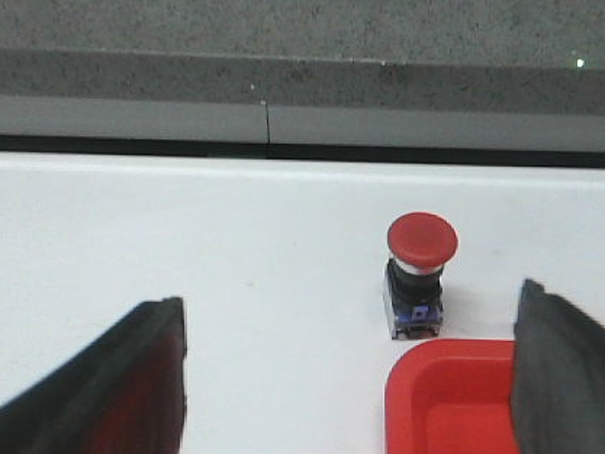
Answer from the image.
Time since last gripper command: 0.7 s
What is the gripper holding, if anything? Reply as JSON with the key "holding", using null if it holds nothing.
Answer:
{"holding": null}
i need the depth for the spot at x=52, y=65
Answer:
Approximately 18.8 inches
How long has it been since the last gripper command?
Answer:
It has been 0.7 s since the last gripper command.
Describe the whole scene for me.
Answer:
A white surface holds a small dark object with a round red top, standing just behind a red tray that is partly in view. Two dark, blurry gripper fingers reach in from the lower left and right. Along the back is a grey strip with a speckled grey surface above it.
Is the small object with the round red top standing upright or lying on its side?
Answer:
Standing upright
